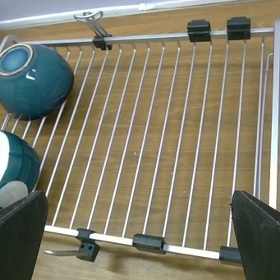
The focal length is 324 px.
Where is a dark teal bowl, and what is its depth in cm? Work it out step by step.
Position in the image: (34, 82)
Edges: (33, 44), (33, 119)
Span in pixels = 119 − 44 = 75 px
Physical span ≈ 10.7 cm
Depth = focal length × physical span ÷ span in pixels = 324 × 10.7 ÷ 75 = 46.2 cm
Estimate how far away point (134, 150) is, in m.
0.471
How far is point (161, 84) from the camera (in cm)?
51.5
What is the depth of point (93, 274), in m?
0.403
